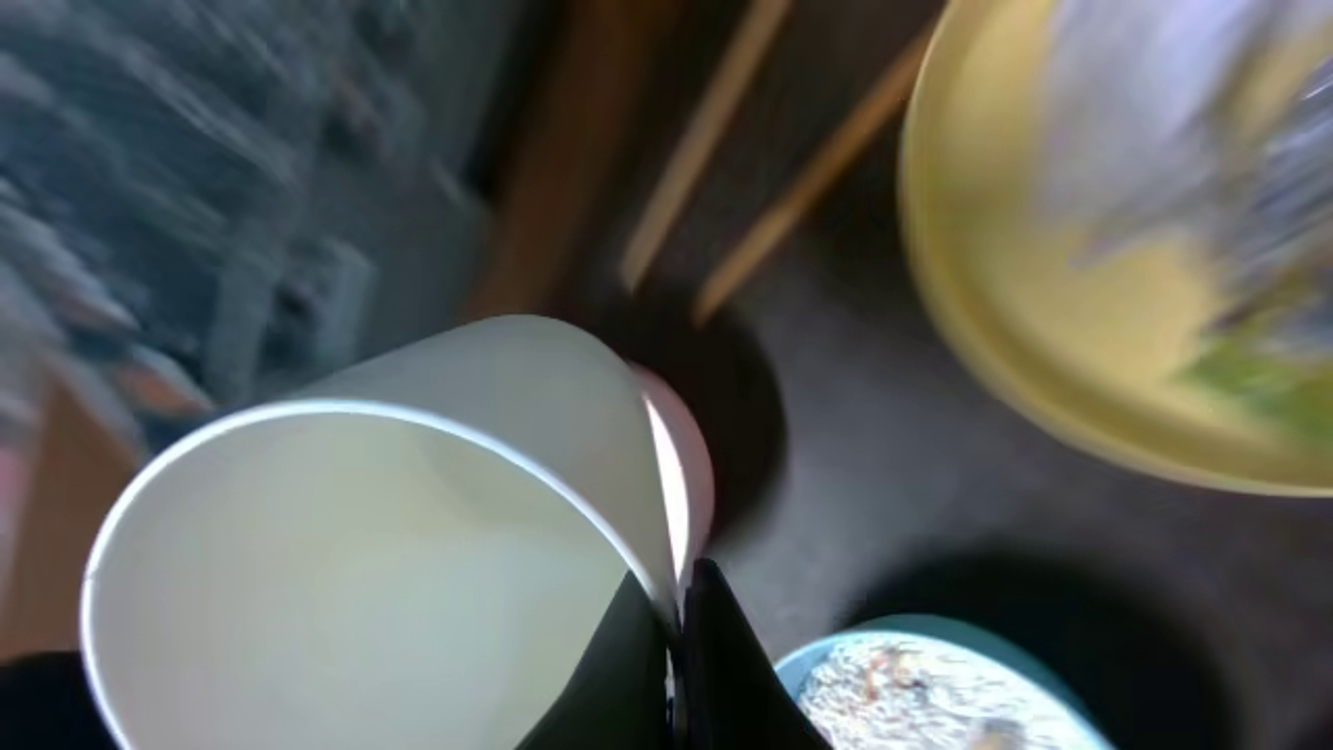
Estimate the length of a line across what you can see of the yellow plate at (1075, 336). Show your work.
Real size ≈ 14.5 cm
Opposite edges: (929, 55), (1191, 481)
Apparent size = √((1191 − 929)² + (481 − 55)²) = 500 px
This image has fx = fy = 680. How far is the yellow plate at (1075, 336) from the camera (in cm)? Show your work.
Distance = focal length × real size / apparent size = 680 × 14.5 / 500 = 19.7 cm
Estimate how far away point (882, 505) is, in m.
0.238
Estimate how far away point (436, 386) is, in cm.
8.9
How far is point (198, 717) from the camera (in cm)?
10.1
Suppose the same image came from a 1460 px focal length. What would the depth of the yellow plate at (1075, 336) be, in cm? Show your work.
Distance = focal length × real size / apparent size = 1460 × 14.5 / 500 = 42.3 cm
